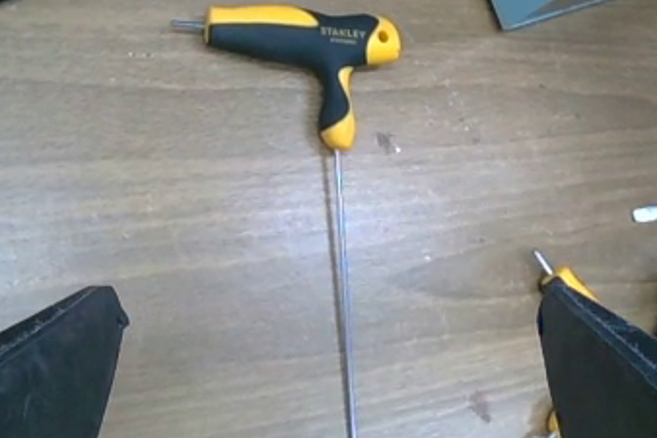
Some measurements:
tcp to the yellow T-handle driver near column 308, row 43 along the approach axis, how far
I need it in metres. 0.154
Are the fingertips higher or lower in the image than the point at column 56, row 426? higher
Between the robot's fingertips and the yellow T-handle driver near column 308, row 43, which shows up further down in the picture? the robot's fingertips
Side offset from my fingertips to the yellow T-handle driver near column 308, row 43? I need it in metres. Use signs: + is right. -0.012
